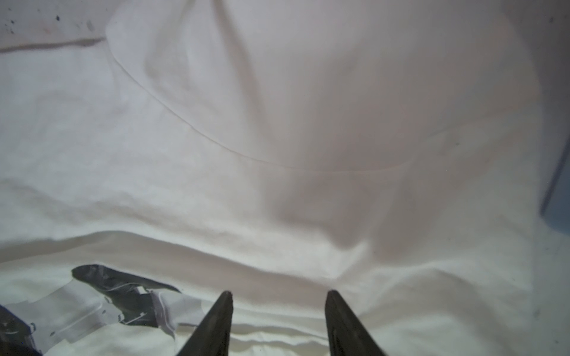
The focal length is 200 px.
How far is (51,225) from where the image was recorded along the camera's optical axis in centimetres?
13.7

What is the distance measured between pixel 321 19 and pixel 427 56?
0.06 metres

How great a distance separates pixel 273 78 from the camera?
0.359 feet

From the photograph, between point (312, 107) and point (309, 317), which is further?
point (309, 317)

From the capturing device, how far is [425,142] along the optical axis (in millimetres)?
111

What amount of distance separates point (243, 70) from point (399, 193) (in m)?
0.11

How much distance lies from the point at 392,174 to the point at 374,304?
3.22 inches

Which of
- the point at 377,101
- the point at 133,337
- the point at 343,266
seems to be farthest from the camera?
the point at 133,337

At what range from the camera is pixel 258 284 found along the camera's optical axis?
5.38 inches

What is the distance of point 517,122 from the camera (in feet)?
0.34

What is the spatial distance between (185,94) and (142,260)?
108mm

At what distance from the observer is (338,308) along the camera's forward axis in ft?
0.26

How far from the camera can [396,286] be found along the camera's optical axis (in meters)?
0.13

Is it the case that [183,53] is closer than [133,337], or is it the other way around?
[183,53]

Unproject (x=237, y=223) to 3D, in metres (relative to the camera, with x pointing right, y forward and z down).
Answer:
(-0.027, 0.128, 0.022)

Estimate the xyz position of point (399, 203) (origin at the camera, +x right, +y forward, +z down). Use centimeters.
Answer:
(7.1, 11.8, 0.9)

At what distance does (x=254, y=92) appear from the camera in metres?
0.11
